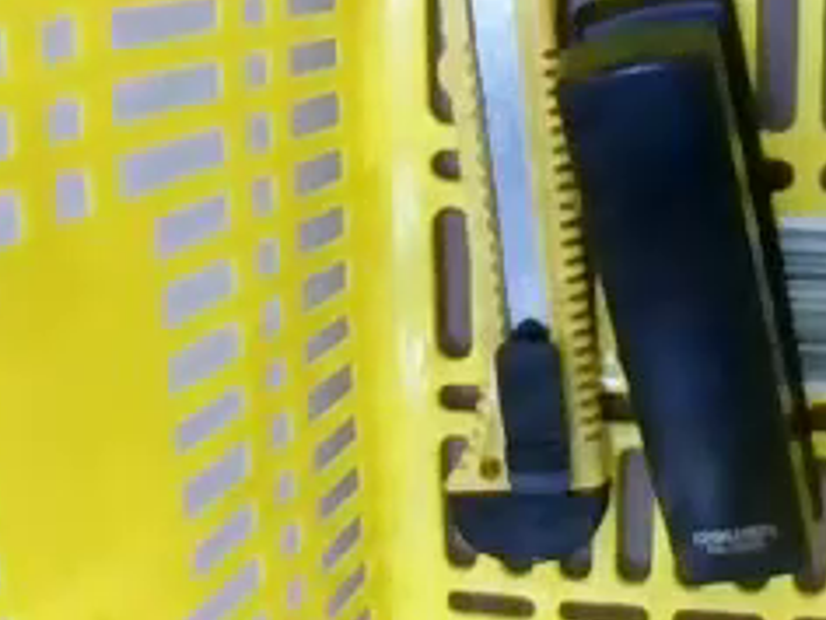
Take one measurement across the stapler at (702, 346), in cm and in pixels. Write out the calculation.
Actual size ≈ 12.2 cm
Opposite edges: (634, 5), (749, 582)
Size in pixels = √((749 − 634)² + (582 − 5)²) = 588 px
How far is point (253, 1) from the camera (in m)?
0.24
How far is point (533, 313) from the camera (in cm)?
27.9
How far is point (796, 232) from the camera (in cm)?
26.9
